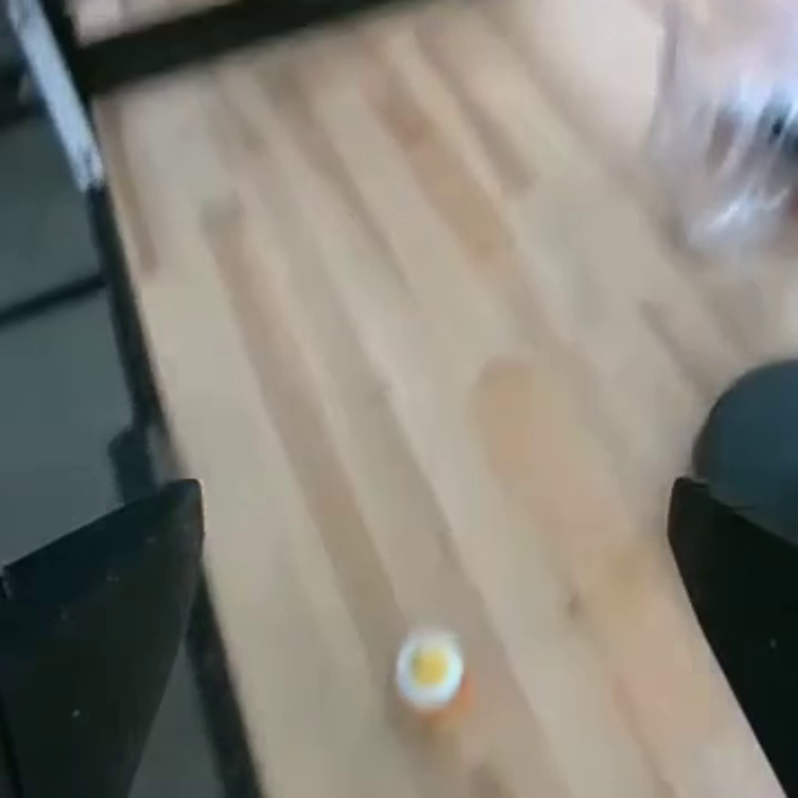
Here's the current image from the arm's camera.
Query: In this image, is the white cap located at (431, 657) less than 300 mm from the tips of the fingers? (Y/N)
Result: Y
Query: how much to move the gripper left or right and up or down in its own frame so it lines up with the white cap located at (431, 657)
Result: 7 mm right; 144 mm down
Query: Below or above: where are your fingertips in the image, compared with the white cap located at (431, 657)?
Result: above
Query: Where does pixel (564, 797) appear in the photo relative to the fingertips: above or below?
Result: below
